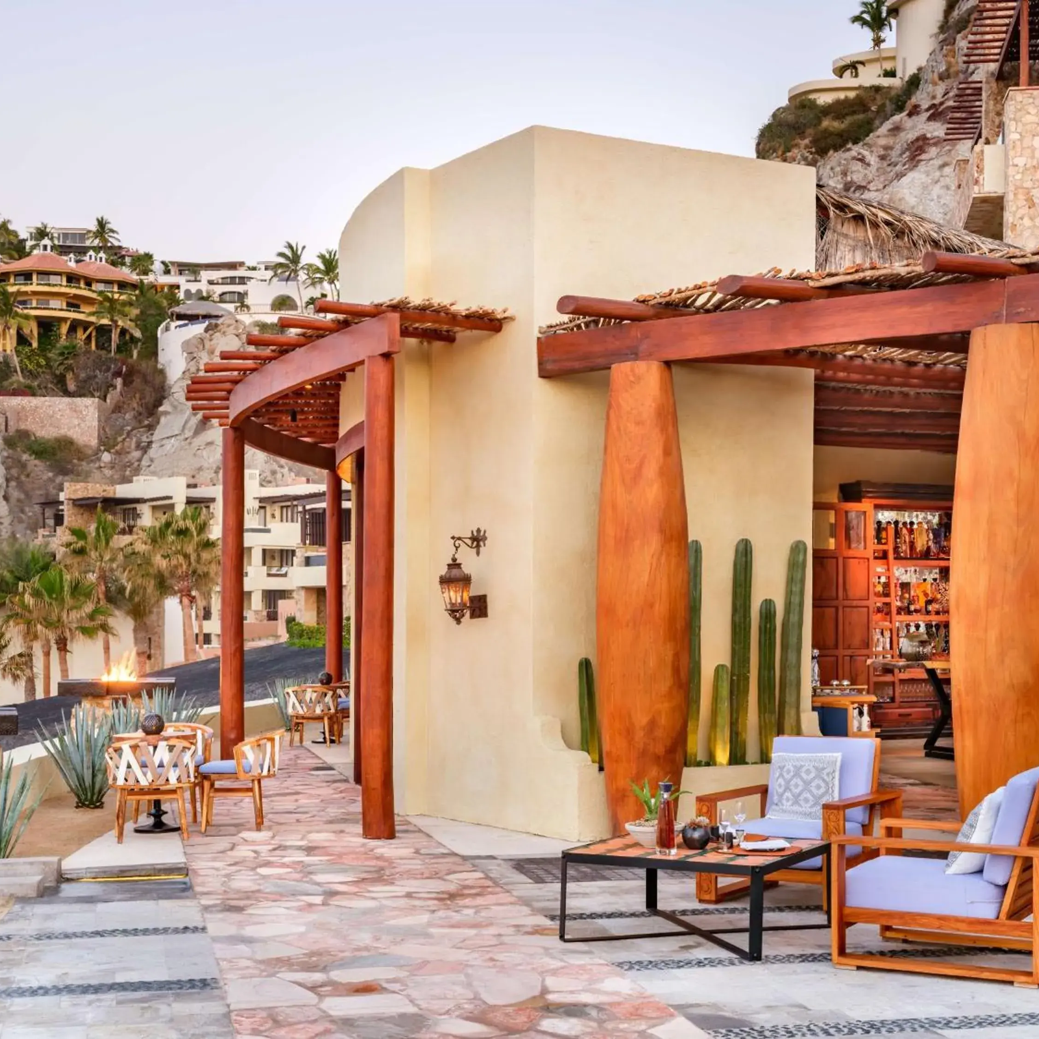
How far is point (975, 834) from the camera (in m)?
6.484
